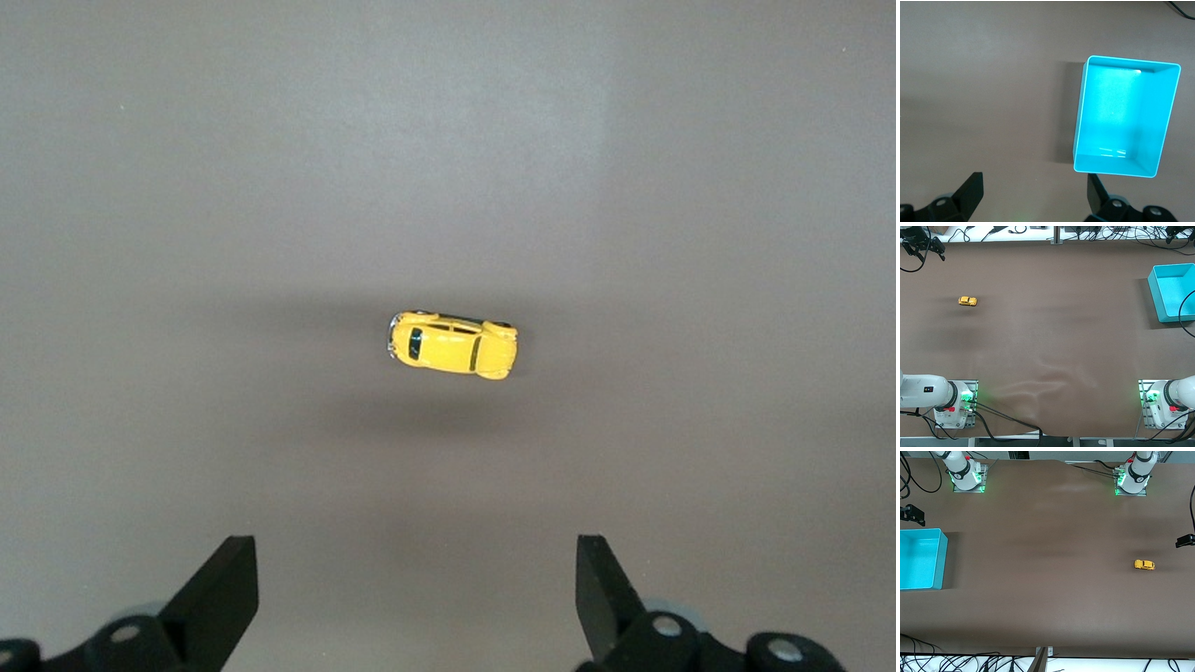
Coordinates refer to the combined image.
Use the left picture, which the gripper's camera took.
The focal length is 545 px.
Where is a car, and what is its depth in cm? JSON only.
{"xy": [451, 347], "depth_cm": 44.2}
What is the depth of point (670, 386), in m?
0.491
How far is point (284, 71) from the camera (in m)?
0.418
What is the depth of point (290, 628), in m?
0.541
